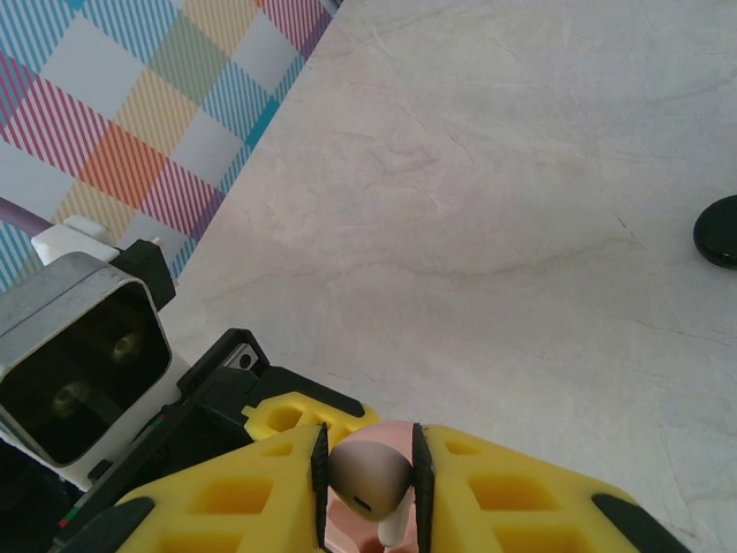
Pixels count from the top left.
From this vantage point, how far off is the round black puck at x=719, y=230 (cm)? 27.9 cm
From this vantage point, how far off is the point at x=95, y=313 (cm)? 11.0 cm
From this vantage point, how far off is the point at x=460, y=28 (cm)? 51.7 cm
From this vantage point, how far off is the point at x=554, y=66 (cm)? 42.1 cm
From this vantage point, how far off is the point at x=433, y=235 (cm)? 42.7 cm
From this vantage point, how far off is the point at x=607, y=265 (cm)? 32.8 cm
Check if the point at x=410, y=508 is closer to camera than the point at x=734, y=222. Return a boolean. true
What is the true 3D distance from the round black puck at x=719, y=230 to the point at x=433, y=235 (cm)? 21.5 cm
